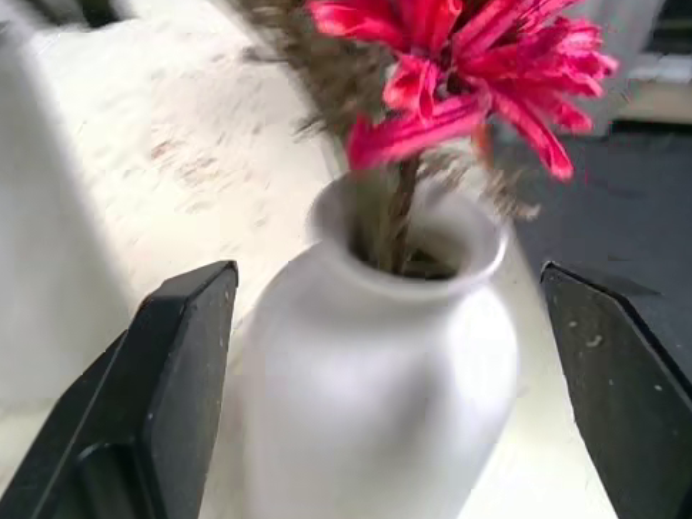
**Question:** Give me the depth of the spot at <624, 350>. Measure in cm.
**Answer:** ~8 centimeters

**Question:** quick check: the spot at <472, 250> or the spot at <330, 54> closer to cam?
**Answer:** the spot at <330, 54>

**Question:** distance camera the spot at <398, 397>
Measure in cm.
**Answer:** ~14 centimeters

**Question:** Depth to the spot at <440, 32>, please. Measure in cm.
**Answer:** ~9 centimeters

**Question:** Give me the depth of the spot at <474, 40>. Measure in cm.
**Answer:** ~9 centimeters

